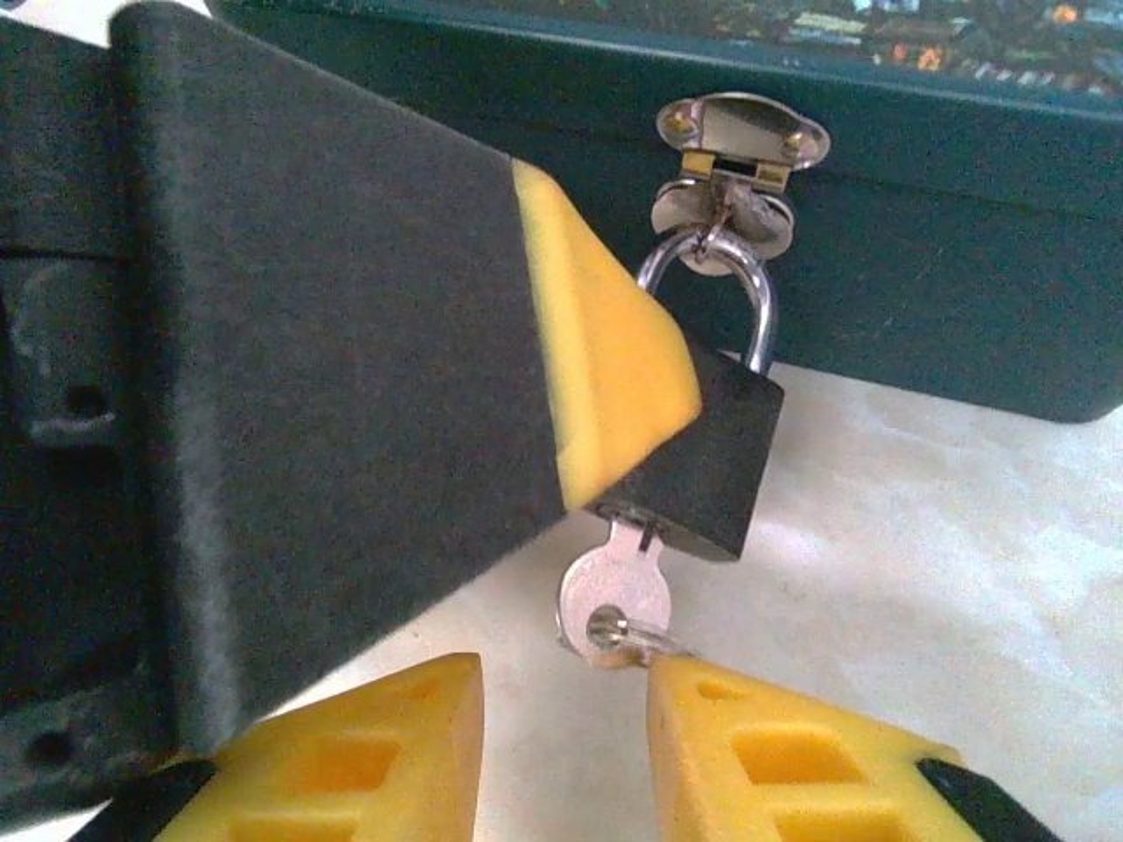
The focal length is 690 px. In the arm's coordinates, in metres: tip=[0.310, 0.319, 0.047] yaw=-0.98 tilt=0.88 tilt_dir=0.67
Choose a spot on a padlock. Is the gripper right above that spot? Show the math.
Padlock: pixel (711, 465)
Going straight down, the gripper lands at: (585, 702)
Error right in the image ≈ 0.021 m
Error up in the image ≈ 0.029 m
Image right, in the arm's axes = (cos(yaw), sin(yaw)) = (cos(-0.98), sin(-0.98)) = (0.557, -0.830)
Image up, in the arm's axes = (-sin(yaw), cos(yaw)) = (0.830, 0.557)
Move = error right * image right + error up * image up = 0.021 * (0.557, -0.830) + 0.029 * (0.830, 0.557) = (0.036, -0.001) m
New position = tip + move = (0.310, 0.319) + (0.036, -0.001) = (0.346, 0.318) m
Distance to move = sqrt(0.036^2 + (-0.001)^2) = 0.036 m
Lined up (within 0.02 m)? 0.036 >= 0.02, so no
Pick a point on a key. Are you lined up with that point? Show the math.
Key: pixel (615, 606)
Going straight down, the gripper lands at: (585, 702)
Error right in the image ≈ 0.007 m
Error up in the image ≈ 0.011 m
Image right, in the arm's axes = (cos(yaw), sin(yaw)) = (cos(-0.98), sin(-0.98)) = (0.557, -0.830)
Image up, in the arm's axes = (-sin(yaw), cos(yaw)) = (0.830, 0.557)
Move = error right * image right + error up * image up = 0.007 * (0.557, -0.830) + 0.011 * (0.830, 0.557) = (0.013, 0.000) m
New position = tip + move = (0.310, 0.319) + (0.013, 0.000) = (0.323, 0.319) m
Distance to move = sqrt(0.013^2 + 0.000^2) = 0.013 m
Lined up (within 0.02 m)? 0.013 < 0.02, so yes
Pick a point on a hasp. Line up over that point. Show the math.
Hasp: pixel (737, 141)
Going straight down, the gripper lands at: (585, 702)
Error right in the image ≈ 0.027 m
Error up in the image ≈ 0.070 m
Image right, in the arm's axes = (cos(yaw), sin(yaw)) = (cos(-0.98), sin(-0.98)) = (0.557, -0.830)
Image up, in the arm's axes = (-sin(yaw), cos(yaw)) = (0.830, 0.557)
Move = error right * image right + error up * image up = 0.027 * (0.557, -0.830) + 0.070 * (0.830, 0.557) = (0.073, 0.017) m
New position = tip + move = (0.310, 0.319) + (0.073, 0.017) = (0.383, 0.336) m
Distance to move = sqrt(0.073^2 + 0.017^2) = 0.075 m
Lined up to begin with (within 0.02 m)? 0.075 >= 0.02, so no
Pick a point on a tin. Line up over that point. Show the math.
Tin: pixel (948, 264)
Going straight down, the gripper lands at: (585, 702)
Error right in the image ≈ 0.063 m
Error up in the image ≈ 0.064 m
Image right, in the arm's axes = (cos(yaw), sin(yaw)) = (cos(-0.98), sin(-0.98)) = (0.557, -0.830)
Image up, in the arm's axes = (-sin(yaw), cos(yaw)) = (0.830, 0.557)
Move = error right * image right + error up * image up = 0.063 * (0.557, -0.830) + 0.064 * (0.830, 0.557) = (0.088, -0.017) m
New position = tip + move = (0.310, 0.319) + (0.088, -0.017) = (0.398, 0.302) m
Distance to move = sqrt(0.088^2 + (-0.017)^2) = 0.090 m
Lined up to begin with (within 0.02 m)? 0.090 >= 0.02, so no
